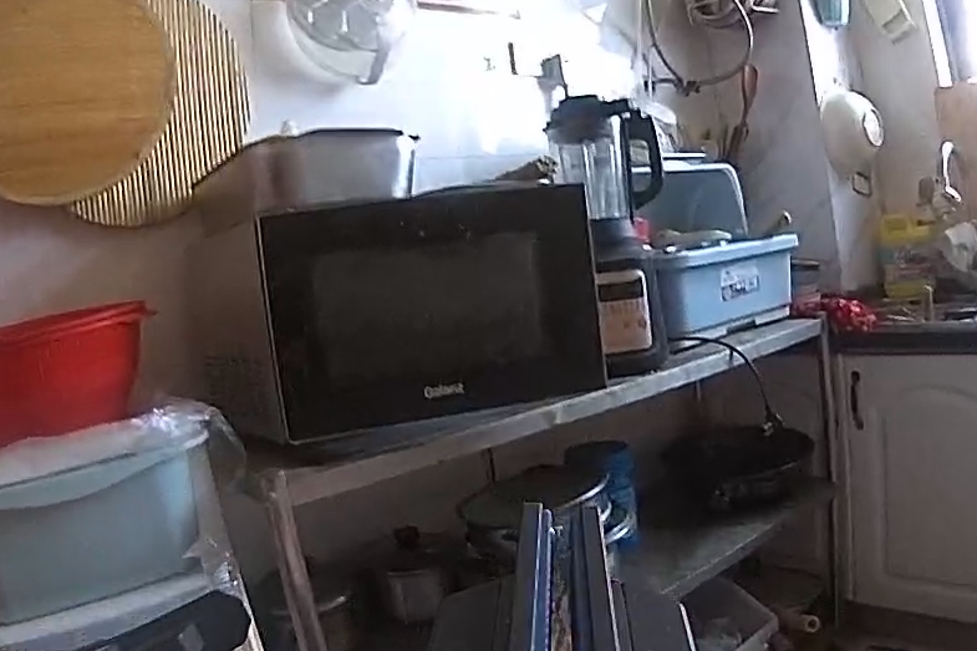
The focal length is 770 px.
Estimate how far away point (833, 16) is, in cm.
176.3
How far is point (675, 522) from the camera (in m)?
1.43
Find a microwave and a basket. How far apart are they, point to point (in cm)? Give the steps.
Microwave: at (340, 318), depth ≈ 82.1 cm
Basket: at (56, 374), depth ≈ 66.0 cm
Offset across the image ≈ 27.9 cm
Depth offset = 82.1 - 66.0 = 16.1 cm
Straight-line distance = sqrt(offset across the image^2 + depth offset^2) = sqrt(27.9^2 + 16.1^2) = 32.2 cm
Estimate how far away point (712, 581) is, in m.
1.39
